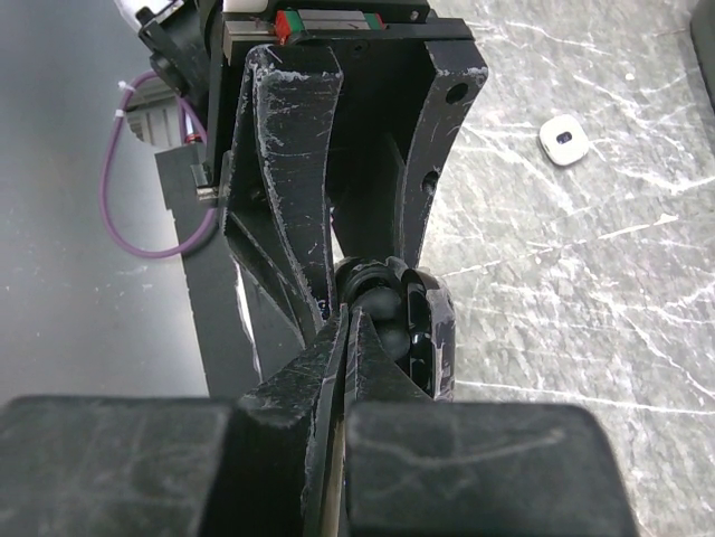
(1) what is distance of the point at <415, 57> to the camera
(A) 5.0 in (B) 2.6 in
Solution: (A)
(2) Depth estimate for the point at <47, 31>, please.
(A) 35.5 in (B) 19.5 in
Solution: (B)
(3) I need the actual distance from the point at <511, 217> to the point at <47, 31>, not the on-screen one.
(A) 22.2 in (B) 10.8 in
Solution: (A)
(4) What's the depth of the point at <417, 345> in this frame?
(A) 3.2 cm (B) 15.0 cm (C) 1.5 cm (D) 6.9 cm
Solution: (B)
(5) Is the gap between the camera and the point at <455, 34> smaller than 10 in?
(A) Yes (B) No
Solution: (A)
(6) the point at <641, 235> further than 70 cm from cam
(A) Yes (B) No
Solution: (B)
